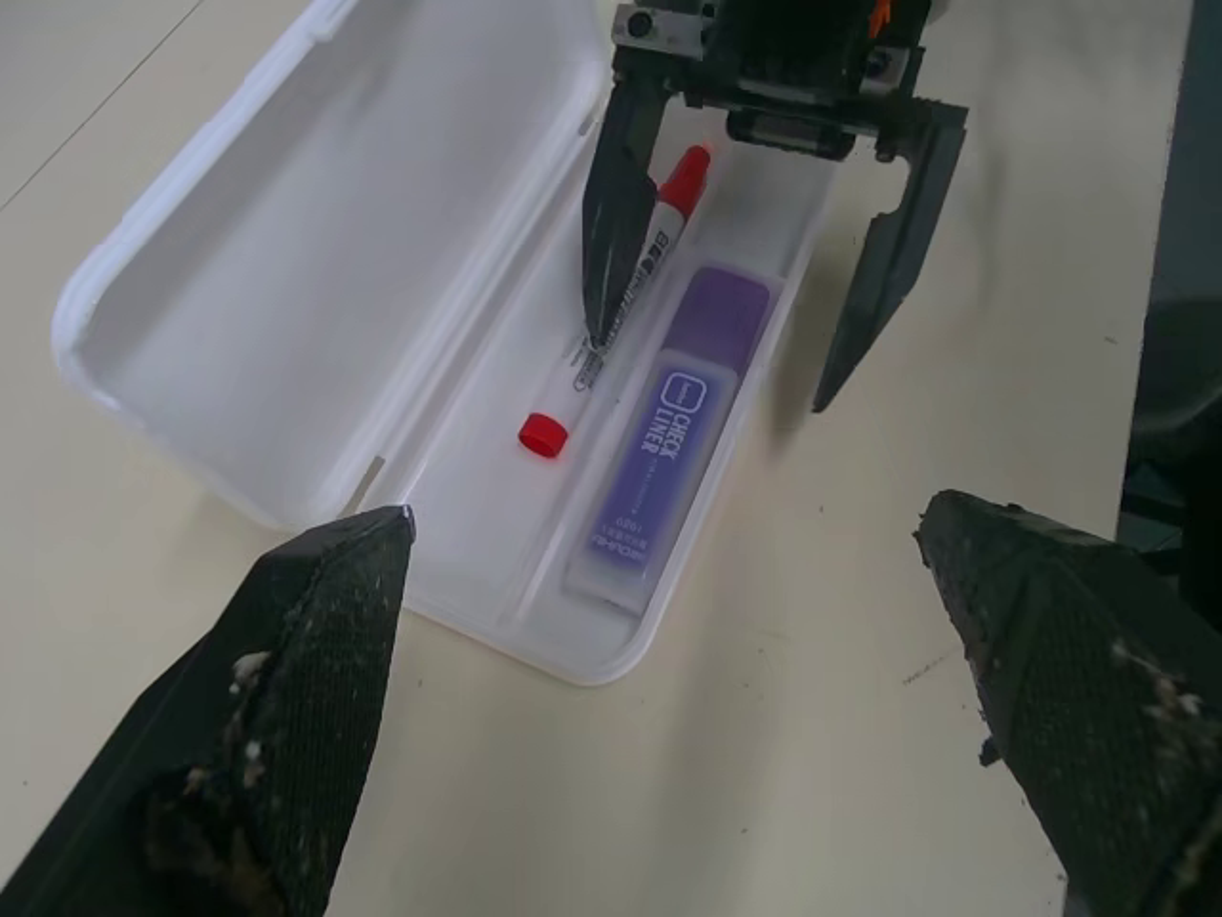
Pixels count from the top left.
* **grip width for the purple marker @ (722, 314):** 2.4 centimeters.
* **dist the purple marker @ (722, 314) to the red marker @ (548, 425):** 6.2 centimeters.
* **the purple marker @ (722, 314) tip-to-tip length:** 10.9 centimeters.
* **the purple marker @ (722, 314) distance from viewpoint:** 22.8 centimeters.
